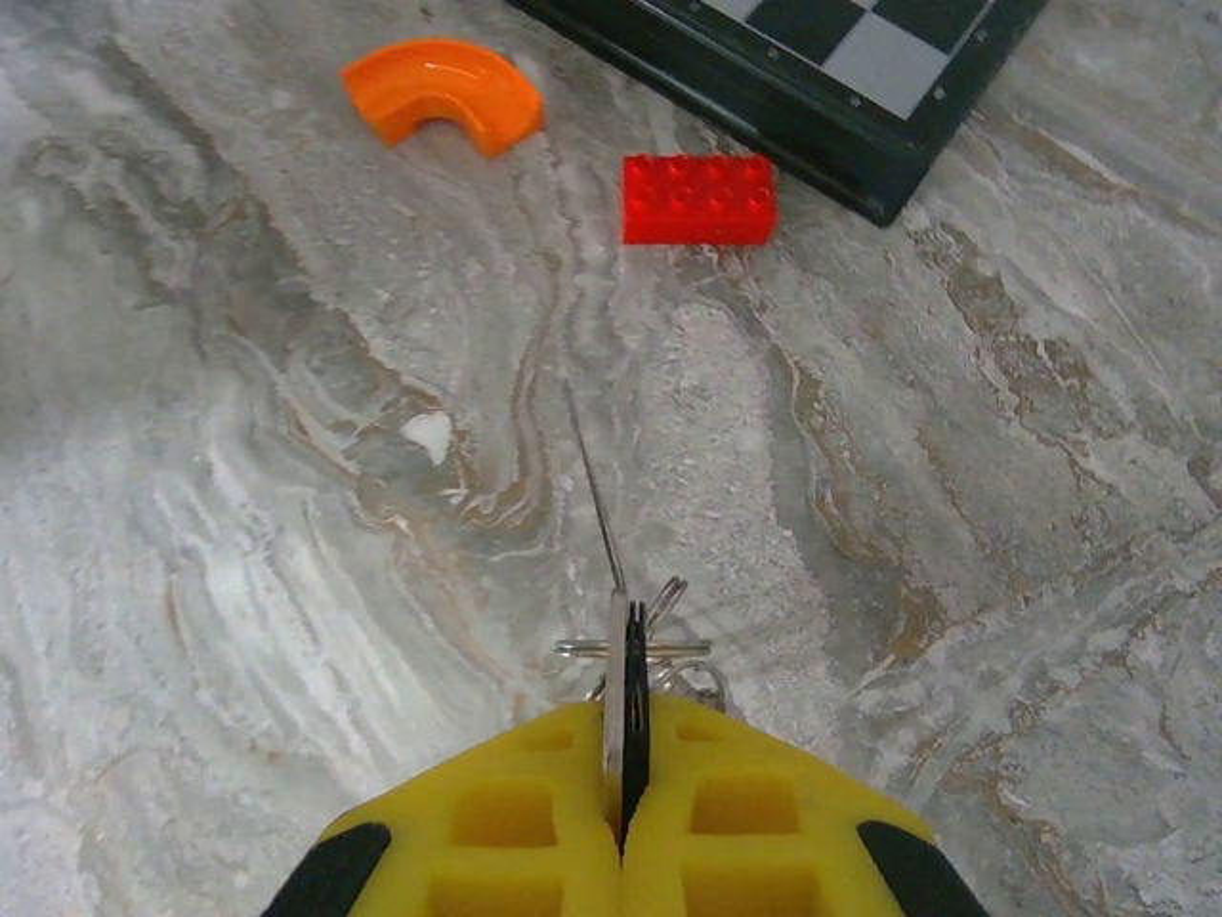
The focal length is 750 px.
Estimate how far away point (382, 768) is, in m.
0.257
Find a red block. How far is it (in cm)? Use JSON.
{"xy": [680, 199], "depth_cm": 30.4}
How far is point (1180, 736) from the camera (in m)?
0.272
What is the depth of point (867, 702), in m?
0.271
